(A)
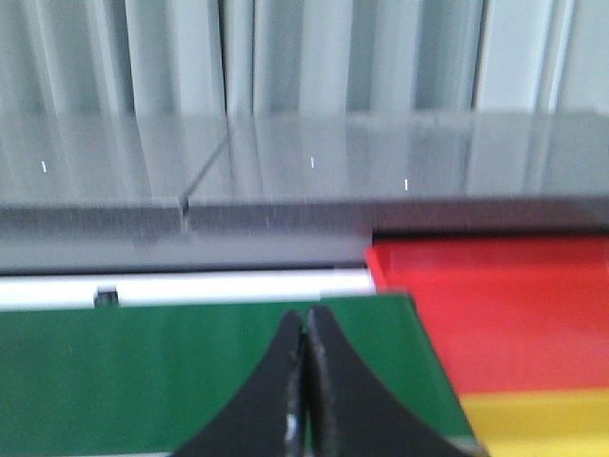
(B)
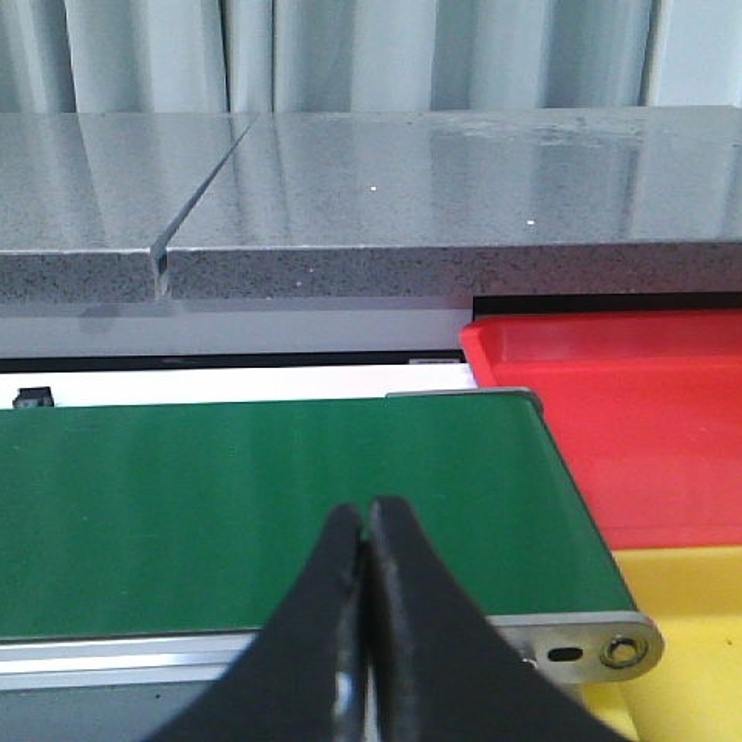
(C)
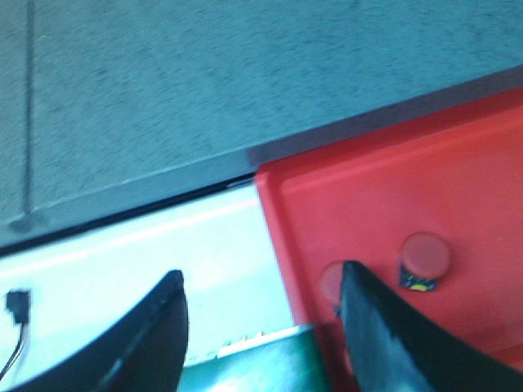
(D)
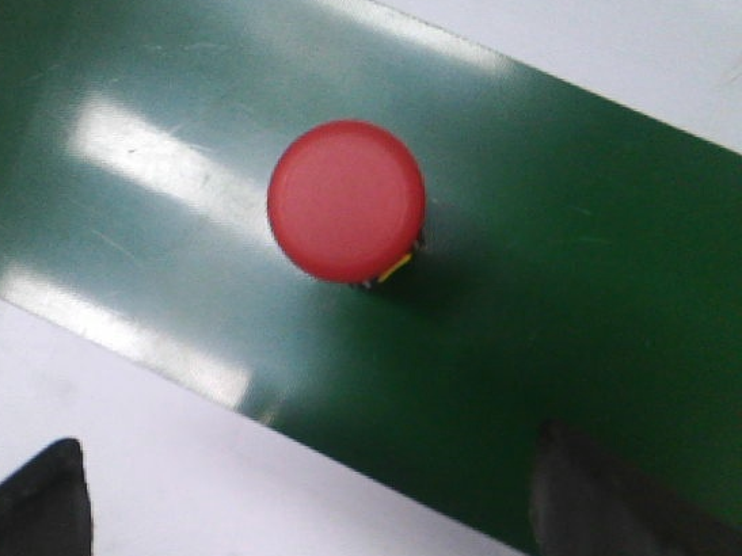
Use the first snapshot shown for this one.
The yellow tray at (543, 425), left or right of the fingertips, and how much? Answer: Right 167 mm.
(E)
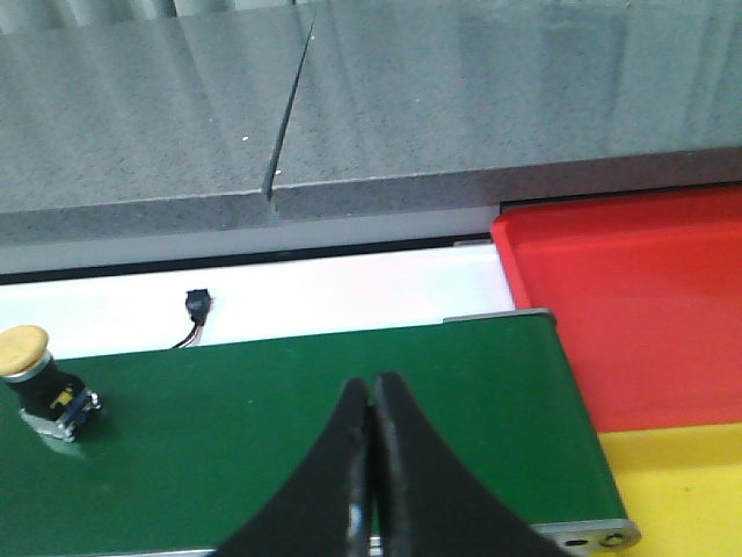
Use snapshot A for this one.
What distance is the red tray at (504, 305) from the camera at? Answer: Approx. 500 mm.
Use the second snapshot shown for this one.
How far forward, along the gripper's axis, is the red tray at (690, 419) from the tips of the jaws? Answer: Approx. 349 mm.
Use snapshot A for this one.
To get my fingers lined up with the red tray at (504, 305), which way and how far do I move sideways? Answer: Right 209 mm.
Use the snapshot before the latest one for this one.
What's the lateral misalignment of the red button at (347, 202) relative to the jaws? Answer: Right 5 mm.
